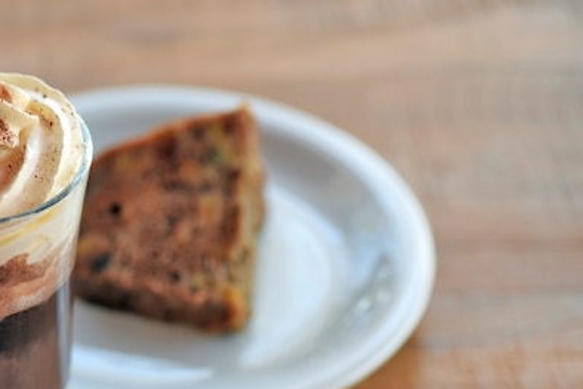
The nearer to the camera, of the slice of cake near (176, 224) and pixel (281, 2), is the slice of cake near (176, 224).
The range from the camera to the white plate near (301, 284) is 729 mm.
Out of pixel (446, 367) and pixel (28, 222), the one further from the camera is pixel (446, 367).
Pixel (28, 222) and the slice of cake near (176, 224) are 189 mm apart.
The distance between the lens and pixel (508, 244) is 744 mm.
